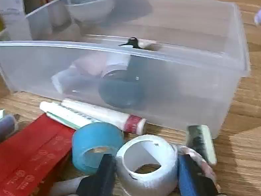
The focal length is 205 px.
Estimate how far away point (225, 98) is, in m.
0.13
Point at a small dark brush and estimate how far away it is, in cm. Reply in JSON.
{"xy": [200, 142], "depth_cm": 13.7}
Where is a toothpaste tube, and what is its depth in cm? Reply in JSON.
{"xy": [95, 114], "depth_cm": 17.5}
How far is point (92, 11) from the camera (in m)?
0.28
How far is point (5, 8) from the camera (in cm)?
28.7
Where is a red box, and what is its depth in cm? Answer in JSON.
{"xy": [19, 162], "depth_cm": 12.0}
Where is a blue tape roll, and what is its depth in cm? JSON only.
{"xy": [95, 147], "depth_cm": 12.7}
